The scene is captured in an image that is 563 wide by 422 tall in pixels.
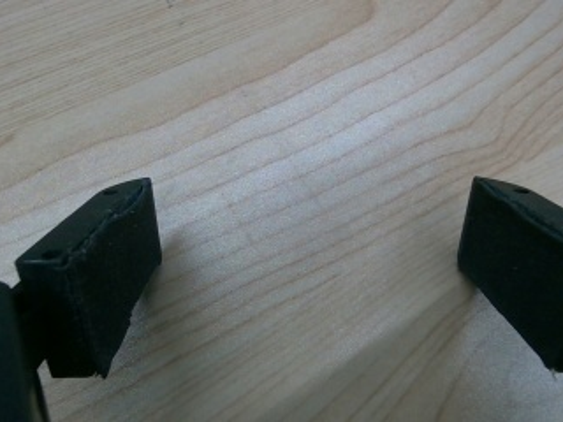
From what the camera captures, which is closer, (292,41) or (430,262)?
(430,262)

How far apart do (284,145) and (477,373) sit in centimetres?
7.9

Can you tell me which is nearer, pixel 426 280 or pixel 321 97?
pixel 426 280

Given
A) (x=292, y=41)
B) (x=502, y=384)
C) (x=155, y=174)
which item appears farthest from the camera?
(x=292, y=41)

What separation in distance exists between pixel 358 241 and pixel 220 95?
0.06 meters

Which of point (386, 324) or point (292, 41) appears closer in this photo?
point (386, 324)

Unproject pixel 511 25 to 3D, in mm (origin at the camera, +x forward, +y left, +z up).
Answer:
(138, -84, 68)

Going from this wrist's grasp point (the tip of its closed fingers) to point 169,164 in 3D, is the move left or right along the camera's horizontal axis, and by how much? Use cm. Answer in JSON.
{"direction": "left", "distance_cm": 3.9}

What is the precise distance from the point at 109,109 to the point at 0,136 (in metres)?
0.03

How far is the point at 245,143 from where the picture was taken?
0.381 feet

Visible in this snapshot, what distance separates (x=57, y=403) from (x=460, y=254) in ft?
0.34

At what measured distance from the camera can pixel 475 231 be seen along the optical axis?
0.283 ft

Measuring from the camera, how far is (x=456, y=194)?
11.0 cm

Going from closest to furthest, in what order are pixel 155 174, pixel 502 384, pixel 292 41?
pixel 502 384 → pixel 155 174 → pixel 292 41

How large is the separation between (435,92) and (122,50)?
107 mm

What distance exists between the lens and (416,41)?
13.4 centimetres

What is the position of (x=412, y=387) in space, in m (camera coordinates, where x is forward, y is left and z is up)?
(0.089, -0.031, -0.042)

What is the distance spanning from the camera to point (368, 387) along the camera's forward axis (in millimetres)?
89

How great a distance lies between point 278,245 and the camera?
10.3 cm

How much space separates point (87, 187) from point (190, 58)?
0.06 meters

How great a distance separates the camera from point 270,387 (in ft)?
0.29

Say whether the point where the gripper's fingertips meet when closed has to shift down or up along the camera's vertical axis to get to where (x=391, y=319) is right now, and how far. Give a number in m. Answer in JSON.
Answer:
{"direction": "down", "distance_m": 0.032}

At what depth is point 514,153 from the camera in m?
0.12

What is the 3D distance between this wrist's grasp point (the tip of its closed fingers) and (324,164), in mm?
13

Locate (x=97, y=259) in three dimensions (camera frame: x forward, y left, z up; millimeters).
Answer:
(68, 33, -9)

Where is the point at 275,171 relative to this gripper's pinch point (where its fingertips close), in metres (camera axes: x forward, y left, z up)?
(0.005, 0.008, 0.007)

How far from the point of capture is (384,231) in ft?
0.34
